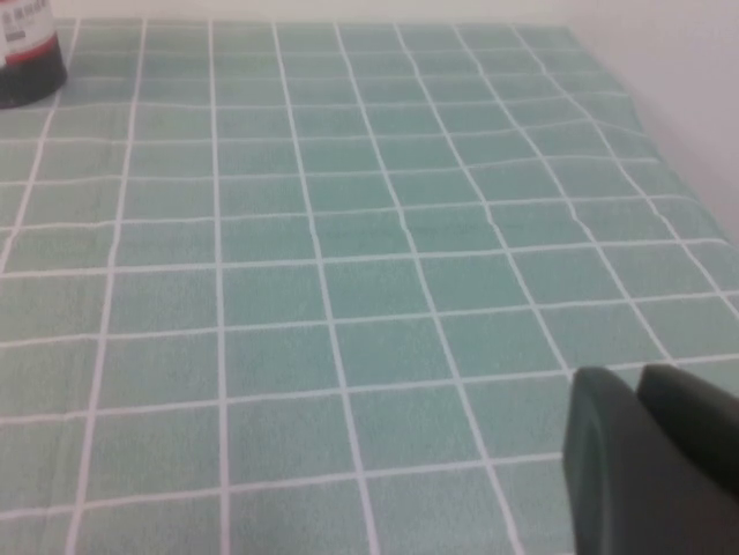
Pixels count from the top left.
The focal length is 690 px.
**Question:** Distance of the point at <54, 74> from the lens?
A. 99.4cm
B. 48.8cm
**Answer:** B.

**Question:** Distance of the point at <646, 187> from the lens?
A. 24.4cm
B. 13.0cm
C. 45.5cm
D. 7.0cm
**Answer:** C.

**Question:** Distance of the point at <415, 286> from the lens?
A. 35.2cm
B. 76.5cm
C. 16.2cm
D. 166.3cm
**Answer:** A.

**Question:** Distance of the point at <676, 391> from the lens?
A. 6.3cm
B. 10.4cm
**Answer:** B.

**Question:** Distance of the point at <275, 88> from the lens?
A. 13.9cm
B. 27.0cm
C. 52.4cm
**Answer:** C.

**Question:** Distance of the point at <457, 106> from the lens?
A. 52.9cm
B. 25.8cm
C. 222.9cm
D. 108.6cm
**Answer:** A.

